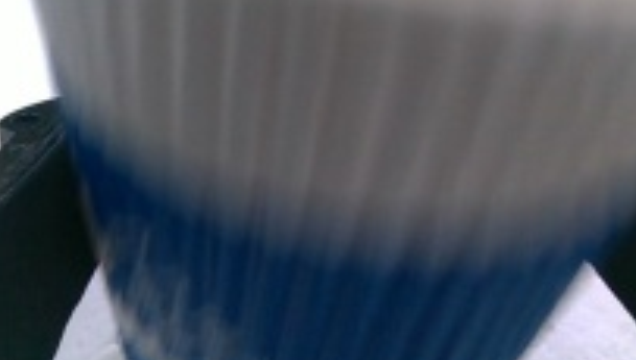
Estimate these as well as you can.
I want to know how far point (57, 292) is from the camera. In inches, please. 3.3 in.
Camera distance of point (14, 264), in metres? 0.072 m.
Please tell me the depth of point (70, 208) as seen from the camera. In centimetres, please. 8.5 cm.
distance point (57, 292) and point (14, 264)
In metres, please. 0.012 m.
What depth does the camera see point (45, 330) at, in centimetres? 8.1 cm.
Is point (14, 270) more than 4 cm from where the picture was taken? Yes.
